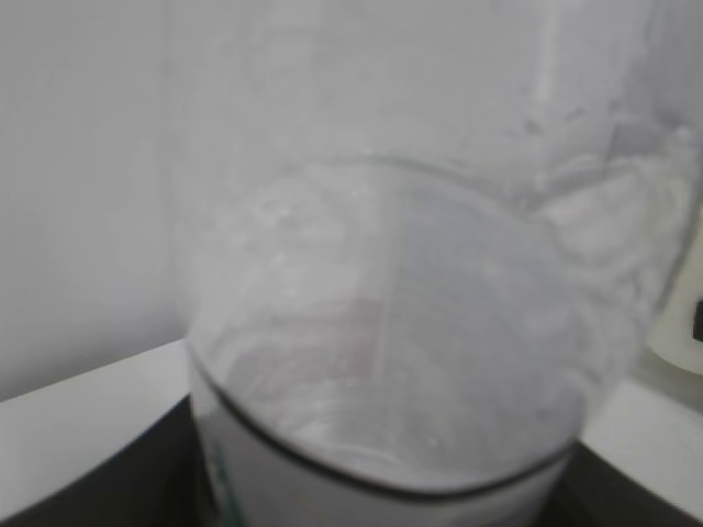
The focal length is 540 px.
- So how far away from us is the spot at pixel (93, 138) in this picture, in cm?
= 25.4
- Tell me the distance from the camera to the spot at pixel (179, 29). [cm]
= 25.3
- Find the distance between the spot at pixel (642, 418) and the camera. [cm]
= 29.8
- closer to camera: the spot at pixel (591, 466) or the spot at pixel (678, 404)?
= spot at pixel (591, 466)
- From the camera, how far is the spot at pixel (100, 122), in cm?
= 25.3
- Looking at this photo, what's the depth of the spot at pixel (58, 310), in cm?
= 27.7
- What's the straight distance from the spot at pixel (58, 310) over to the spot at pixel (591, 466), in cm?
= 27.1
